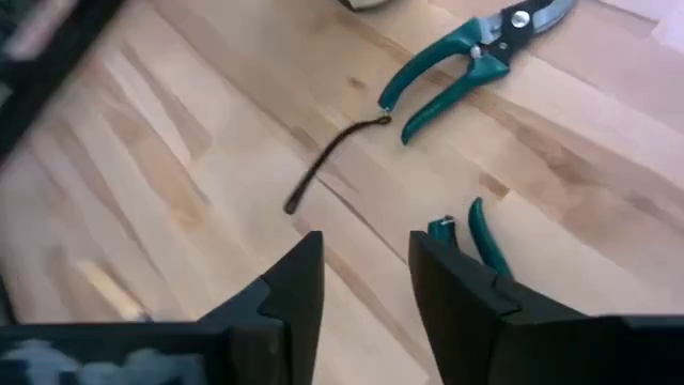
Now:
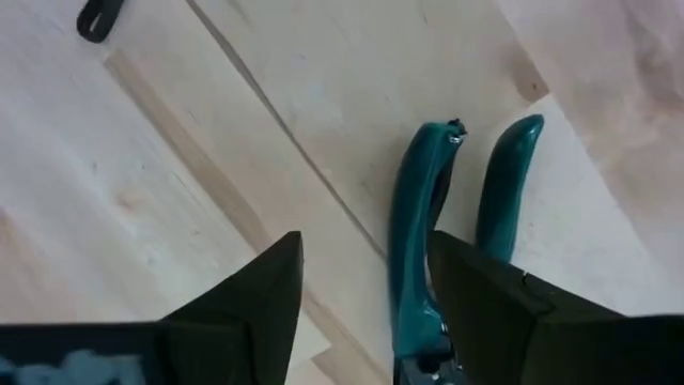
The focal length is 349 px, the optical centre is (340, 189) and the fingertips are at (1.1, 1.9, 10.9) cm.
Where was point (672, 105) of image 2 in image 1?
[580, 182]
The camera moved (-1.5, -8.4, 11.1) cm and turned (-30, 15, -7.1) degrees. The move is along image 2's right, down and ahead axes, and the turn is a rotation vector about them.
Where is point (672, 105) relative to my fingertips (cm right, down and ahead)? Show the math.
Same point in image 1: (580, 182)
Lens distortion: small
Without the rotation = (580, 182) rotated by (30, -15, 7.1) degrees = (494, 20)
Parallax in x = 494 - 672 = -178 px
Pixels from centre = 494 - 340 = 154 px
Depth = (focal length * move right - pixels from centre * move ahead) / parallax = (349 * (-1.5) - 154 * 11.1) / (-178) = (-523.5 - 1709.4) / (-178) = -2232.9 / (-178) = 12.5 cm
Right of the camera: about 12.1 cm
Down from the camera: about -3.1 cm
From the fingertips = (right, down, depth) - fingertips = (12.1, -3.1, 12.5) - (1.1, 1.9, 10.9) = (11.0, -5.0, 1.6) cm
Between the fingers? no
